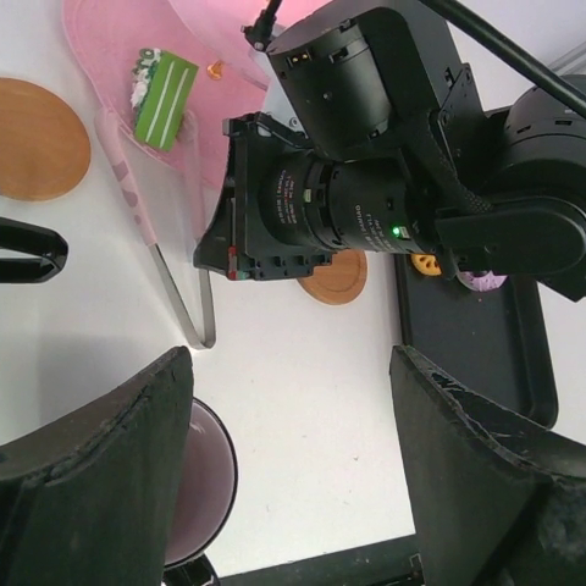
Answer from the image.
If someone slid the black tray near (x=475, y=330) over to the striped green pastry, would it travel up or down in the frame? up
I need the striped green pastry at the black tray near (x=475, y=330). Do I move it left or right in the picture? right
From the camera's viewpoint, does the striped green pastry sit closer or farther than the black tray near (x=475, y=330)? closer
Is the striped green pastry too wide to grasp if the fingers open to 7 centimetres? No.
